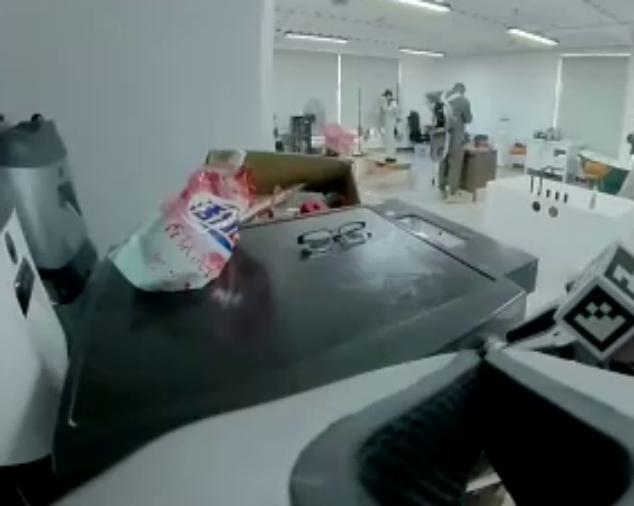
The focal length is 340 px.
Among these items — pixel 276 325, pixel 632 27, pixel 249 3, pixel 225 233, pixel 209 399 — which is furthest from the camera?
pixel 632 27

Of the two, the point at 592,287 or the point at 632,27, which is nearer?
the point at 592,287

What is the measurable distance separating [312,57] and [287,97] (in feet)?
2.684

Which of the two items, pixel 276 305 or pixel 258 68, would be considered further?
pixel 258 68

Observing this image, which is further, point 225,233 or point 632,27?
point 632,27

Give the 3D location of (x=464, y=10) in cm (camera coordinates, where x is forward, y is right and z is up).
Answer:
(380.7, 185.2, 353.9)

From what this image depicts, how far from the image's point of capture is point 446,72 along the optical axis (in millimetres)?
5009

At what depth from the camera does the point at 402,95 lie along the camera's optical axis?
17.932ft

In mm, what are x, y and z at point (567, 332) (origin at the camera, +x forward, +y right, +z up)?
(252, 217, -84)

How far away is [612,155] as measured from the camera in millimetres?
3734

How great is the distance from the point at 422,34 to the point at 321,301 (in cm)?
562.6

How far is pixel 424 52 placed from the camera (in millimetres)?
4945

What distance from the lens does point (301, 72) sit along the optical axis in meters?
5.602

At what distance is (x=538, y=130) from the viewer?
172.99 inches

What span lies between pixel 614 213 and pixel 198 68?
3122 mm

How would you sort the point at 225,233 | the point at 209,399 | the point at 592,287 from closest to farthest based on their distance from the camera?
the point at 592,287, the point at 209,399, the point at 225,233

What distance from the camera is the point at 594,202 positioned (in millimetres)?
2337

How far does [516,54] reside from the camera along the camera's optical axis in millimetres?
4261

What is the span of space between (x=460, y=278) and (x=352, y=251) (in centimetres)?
20.9

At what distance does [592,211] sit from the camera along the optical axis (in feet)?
7.009

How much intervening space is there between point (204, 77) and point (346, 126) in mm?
4517

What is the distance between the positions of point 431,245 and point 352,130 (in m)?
5.433

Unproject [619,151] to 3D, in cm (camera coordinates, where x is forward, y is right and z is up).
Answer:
(362.6, 455.0, 149.4)
